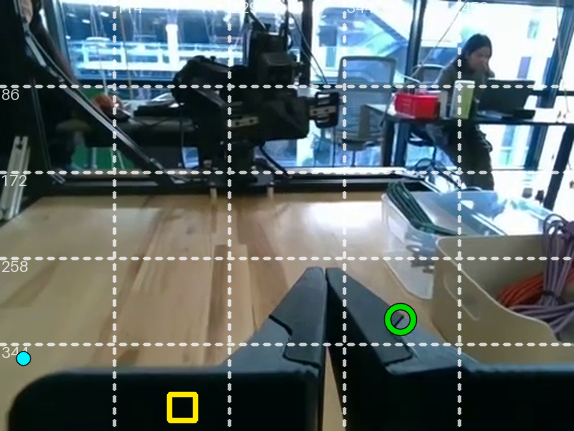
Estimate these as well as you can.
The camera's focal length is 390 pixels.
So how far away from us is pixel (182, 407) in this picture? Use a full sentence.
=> Relative to the camera, pixel (182, 407) sits at a depth of 1.4 inches.
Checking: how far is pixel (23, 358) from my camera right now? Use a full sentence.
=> The camera sees pixel (23, 358) at a depth of 13.0 inches.
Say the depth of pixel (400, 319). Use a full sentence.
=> The depth of pixel (400, 319) is 2.9 inches.
